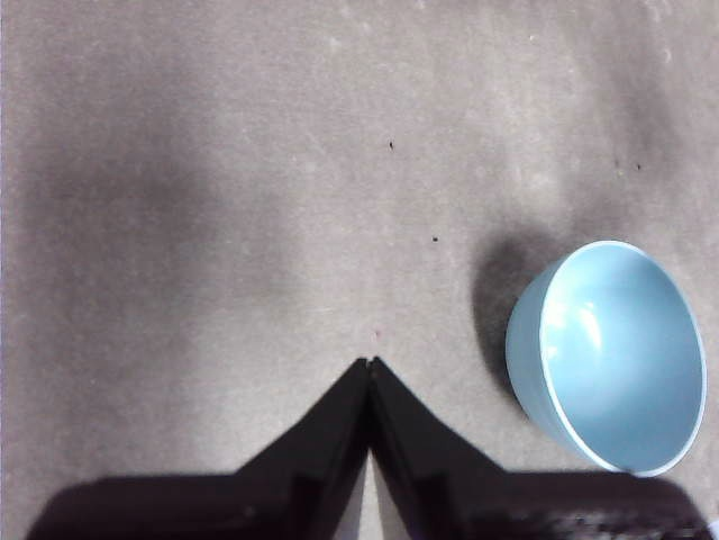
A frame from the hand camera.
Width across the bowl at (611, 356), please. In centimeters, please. 11.4 centimeters
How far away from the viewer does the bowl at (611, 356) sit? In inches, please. 12.5 inches
